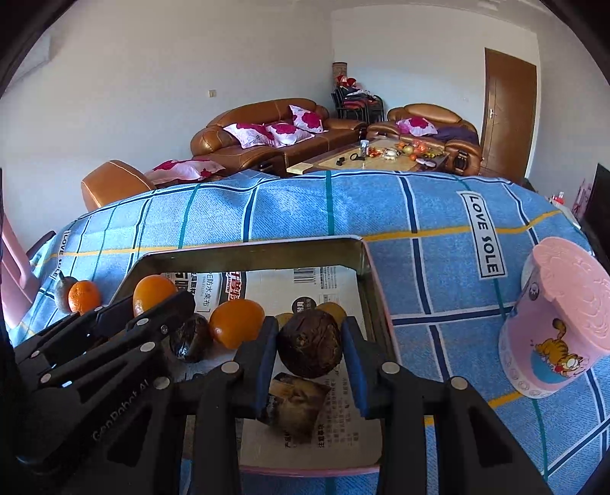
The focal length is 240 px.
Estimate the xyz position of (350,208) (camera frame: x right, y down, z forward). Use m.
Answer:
(0.040, -0.050, 0.213)

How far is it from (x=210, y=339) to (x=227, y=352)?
18 mm

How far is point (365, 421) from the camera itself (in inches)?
4.35

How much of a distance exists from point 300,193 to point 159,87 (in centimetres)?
248.8

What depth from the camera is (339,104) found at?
3145mm

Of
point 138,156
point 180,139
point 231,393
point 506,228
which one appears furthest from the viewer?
point 180,139

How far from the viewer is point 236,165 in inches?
65.37

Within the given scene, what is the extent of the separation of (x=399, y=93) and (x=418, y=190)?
13.130 feet

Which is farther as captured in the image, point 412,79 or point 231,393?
point 412,79

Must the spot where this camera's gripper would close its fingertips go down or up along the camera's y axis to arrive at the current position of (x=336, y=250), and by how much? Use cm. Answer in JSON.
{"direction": "up", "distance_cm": 4.5}

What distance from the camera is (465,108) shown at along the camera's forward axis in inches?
94.04

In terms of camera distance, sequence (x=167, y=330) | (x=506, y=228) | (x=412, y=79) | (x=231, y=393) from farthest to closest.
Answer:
1. (x=412, y=79)
2. (x=506, y=228)
3. (x=167, y=330)
4. (x=231, y=393)

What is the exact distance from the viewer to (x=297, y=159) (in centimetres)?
203.6

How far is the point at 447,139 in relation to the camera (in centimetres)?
229.9

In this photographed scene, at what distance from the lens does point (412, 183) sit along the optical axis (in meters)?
0.213

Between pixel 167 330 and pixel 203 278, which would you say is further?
pixel 203 278

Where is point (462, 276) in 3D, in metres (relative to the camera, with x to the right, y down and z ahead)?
(0.139, 0.013, 0.177)

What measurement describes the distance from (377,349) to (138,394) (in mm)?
92

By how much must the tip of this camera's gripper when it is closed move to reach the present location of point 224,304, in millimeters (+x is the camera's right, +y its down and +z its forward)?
(-58, -7, 25)

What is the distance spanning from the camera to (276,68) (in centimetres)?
234.9

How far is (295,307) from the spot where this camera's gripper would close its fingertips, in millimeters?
55

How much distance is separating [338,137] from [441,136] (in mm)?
1378

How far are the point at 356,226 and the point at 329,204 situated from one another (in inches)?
1.33

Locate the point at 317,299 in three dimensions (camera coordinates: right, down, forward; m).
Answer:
(0.008, 0.030, 0.186)

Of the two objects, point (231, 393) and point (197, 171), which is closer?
point (231, 393)

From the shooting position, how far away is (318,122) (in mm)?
2597

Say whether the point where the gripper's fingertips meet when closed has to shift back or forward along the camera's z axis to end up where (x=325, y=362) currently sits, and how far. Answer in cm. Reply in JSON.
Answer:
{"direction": "back", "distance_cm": 2.6}
